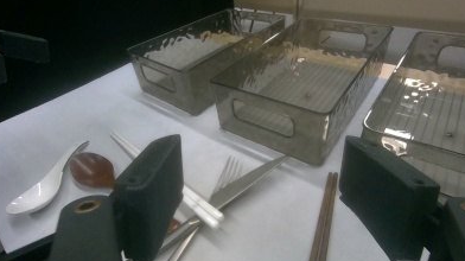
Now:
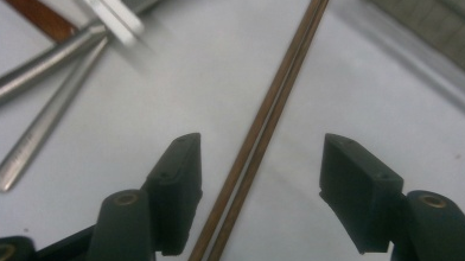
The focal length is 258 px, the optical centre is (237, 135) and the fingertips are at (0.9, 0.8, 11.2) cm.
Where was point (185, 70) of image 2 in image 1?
[250, 243]
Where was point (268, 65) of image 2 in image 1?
[307, 234]
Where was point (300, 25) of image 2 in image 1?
[322, 206]
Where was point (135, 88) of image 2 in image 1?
[216, 259]
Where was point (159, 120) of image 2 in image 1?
out of view
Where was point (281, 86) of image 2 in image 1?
[319, 247]
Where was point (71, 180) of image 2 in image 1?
out of view
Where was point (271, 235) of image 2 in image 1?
out of view
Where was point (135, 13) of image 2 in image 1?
[218, 209]
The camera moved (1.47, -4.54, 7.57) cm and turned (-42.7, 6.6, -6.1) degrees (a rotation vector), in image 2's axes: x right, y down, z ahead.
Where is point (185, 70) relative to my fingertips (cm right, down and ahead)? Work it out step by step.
Match in image 1: (250, 243)
Lens distortion: small
With the camera's turn undone = (250, 243) rotated by (42.7, -6.6, 6.1) degrees = (218, 40)
Disparity in x = 218 - 185 = 33 px
Pixels from centre = 218 - 237 = -19 px
Depth = (focal length · move right - pixels from centre · move ahead) / disparity = (258 · 1.47 - (-19) · 7.57) / 33 = (379.26 - (-143.83)) / 33 = 523.09 / 33 = 15.9 cm
Right of the camera = (x - centre x) · depth / focal length = (185 - 237) · 15.9 / 258 = -3.2 cm
Down from the camera = (y - centre y) · depth / focal length = (70 - 135) · 15.9 / 258 = -4.0 cm
From the fingertips = (right, down, depth) - fingertips = (-3.2, -4.0, 15.9) - (0.9, 0.8, 11.2) = (-4.1, -4.8, 4.7) cm
Is that point where the fingertips would close? no
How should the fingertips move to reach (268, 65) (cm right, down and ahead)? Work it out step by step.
Match in image 1: (307, 234)
Lens distortion: small
With the camera's turn undone = (307, 234) rotated by (42.7, -6.6, 6.1) degrees = (274, 38)
Disparity in y = 38 - 65 = -27 px
Pixels from centre = 38 - 135 = -97 px
Depth = (focal length · move down - pixels from centre · move ahead) / disparity = (258 · (-4.54) - (-97) · 7.57) / (-27) = (-1171.32 - (-734.29)) / (-27) = -437.03 / (-27) = 16.2 cm
Right of the camera = (x - centre x) · depth / focal length = (268 - 237) · 16.2 / 258 = 1.9 cm
Down from the camera = (y - centre y) · depth / focal length = (65 - 135) · 16.2 / 258 = -4.4 cm
From the fingertips = (right, down, depth) - fingertips = (1.9, -4.4, 16.2) - (0.9, 0.8, 11.2) = (1.0, -5.2, 5.0) cm
Is that point where the fingertips would close? no
